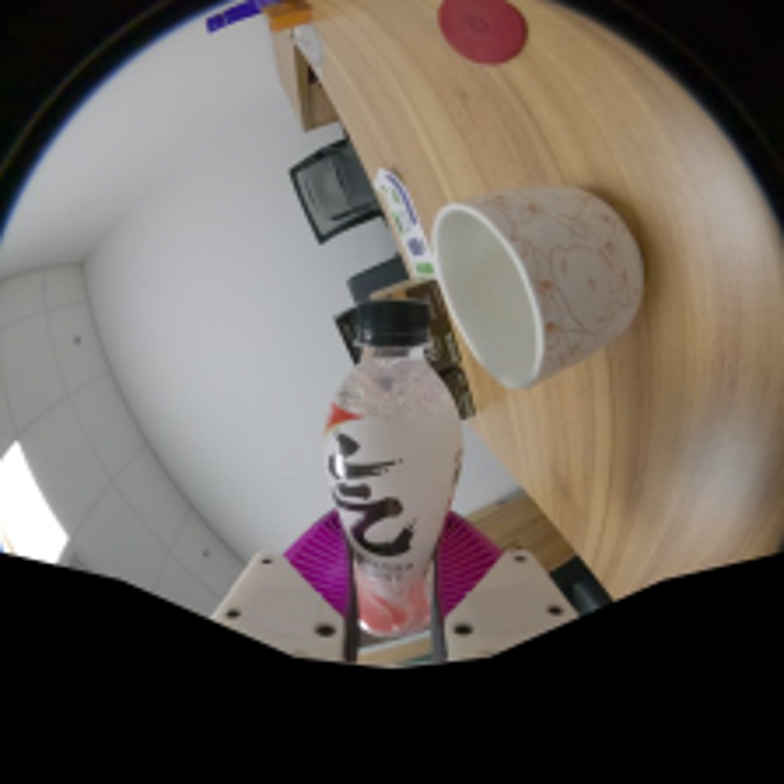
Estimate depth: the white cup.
8.3 cm or so.
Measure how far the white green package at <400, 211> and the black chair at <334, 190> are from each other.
I'd say 79.6 cm.
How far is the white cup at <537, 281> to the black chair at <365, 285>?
Estimated: 136.4 cm.
